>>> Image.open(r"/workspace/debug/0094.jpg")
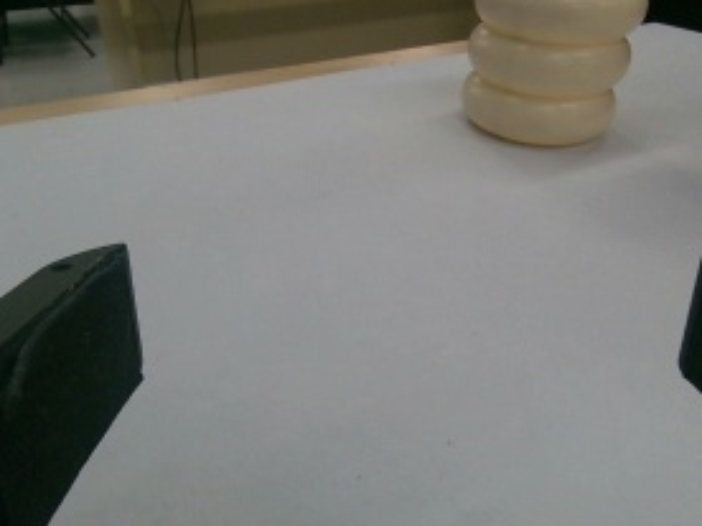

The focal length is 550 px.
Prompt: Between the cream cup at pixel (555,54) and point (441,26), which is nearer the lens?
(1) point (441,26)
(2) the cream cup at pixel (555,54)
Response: 2

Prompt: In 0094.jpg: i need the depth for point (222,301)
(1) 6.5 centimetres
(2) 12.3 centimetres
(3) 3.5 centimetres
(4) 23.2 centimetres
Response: 4

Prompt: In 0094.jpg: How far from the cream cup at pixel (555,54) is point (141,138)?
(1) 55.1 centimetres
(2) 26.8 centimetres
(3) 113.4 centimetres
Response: 2

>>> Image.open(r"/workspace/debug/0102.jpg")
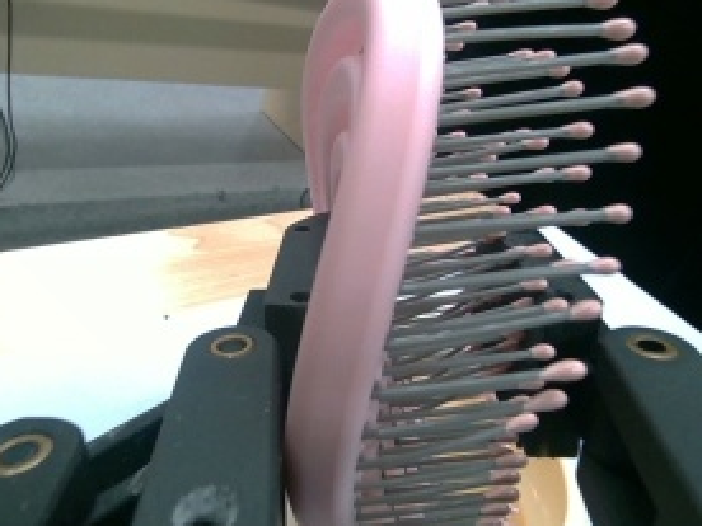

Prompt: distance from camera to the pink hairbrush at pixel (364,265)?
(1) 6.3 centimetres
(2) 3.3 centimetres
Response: 1

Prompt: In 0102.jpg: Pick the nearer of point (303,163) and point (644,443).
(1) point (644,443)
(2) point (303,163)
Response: 1

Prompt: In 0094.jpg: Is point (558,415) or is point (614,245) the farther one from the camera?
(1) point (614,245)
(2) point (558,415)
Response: 1

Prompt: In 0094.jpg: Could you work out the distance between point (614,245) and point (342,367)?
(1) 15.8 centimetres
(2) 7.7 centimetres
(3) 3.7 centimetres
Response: 1

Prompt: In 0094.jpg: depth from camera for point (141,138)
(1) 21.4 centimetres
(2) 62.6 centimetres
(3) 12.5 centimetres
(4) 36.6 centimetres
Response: 4

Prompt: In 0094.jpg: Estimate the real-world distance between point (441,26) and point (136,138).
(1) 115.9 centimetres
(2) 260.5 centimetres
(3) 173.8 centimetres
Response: 3

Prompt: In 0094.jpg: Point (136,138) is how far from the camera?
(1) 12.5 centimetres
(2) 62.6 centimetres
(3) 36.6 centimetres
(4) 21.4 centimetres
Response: 3

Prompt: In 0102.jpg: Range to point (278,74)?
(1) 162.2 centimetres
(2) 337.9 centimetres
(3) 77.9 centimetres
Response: 1

